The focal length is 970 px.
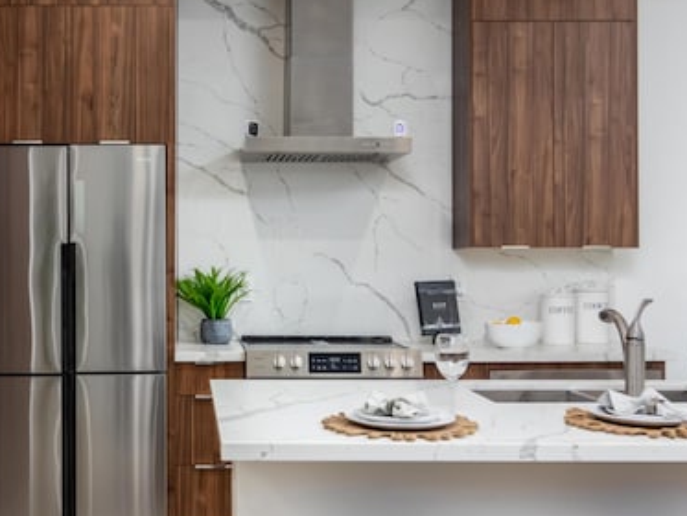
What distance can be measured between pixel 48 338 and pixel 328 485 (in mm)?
2059

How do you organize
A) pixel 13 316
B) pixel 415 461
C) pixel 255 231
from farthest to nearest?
pixel 255 231
pixel 13 316
pixel 415 461

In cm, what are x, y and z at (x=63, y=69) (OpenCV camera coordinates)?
(-116, -78, 405)

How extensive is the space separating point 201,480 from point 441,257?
1553 millimetres

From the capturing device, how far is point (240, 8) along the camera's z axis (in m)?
4.60

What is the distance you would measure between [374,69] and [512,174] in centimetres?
86

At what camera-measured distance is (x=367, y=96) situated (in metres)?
4.66

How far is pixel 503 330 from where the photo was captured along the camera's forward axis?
4.33m

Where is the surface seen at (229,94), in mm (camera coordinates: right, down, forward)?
(-536, -763, 4579)

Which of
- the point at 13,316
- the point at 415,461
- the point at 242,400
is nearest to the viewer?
the point at 415,461

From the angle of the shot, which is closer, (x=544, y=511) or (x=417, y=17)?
(x=544, y=511)

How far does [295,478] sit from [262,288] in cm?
244

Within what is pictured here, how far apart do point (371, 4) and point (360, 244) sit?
3.73ft

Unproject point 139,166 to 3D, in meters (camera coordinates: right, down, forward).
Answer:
(-0.83, -0.37, 3.94)

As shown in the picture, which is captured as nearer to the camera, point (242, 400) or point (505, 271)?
point (242, 400)

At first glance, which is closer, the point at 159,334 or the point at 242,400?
the point at 242,400

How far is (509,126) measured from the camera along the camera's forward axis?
4.35 metres

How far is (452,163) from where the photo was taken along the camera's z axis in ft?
15.3

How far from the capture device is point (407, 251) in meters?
4.66

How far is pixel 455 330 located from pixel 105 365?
1.59 meters

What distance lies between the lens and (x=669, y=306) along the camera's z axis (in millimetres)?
4689

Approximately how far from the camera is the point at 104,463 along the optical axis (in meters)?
3.91

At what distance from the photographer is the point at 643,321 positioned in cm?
469
